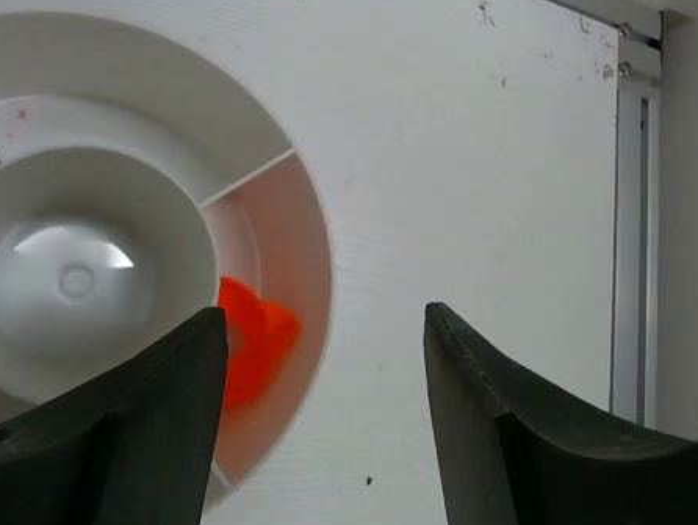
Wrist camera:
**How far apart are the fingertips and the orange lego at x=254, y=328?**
6.4 centimetres

